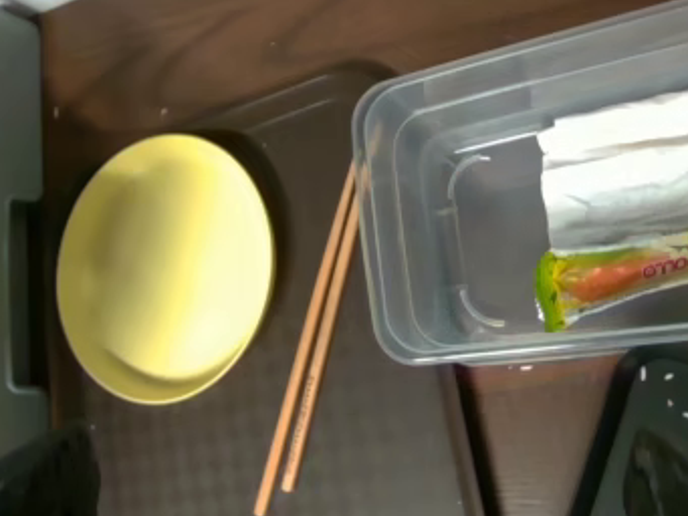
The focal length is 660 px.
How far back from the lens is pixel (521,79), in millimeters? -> The depth is 319mm.
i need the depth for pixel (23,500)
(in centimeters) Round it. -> I'd estimate 8cm.
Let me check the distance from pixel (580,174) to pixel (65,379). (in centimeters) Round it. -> Looks like 39cm.
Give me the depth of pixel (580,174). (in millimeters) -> The camera is 338mm from pixel (580,174).
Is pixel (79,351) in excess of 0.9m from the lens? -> Nope.
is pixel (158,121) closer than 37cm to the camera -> Nope.
